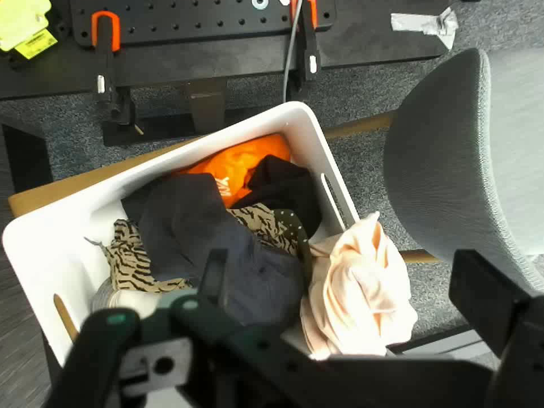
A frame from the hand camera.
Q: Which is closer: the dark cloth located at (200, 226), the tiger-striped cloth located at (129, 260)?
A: the dark cloth
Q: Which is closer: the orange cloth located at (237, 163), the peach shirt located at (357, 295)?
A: the peach shirt
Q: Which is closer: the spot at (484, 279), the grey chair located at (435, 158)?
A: the spot at (484, 279)
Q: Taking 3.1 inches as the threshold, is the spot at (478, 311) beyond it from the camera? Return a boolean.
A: true
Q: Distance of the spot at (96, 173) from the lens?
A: 0.614 meters
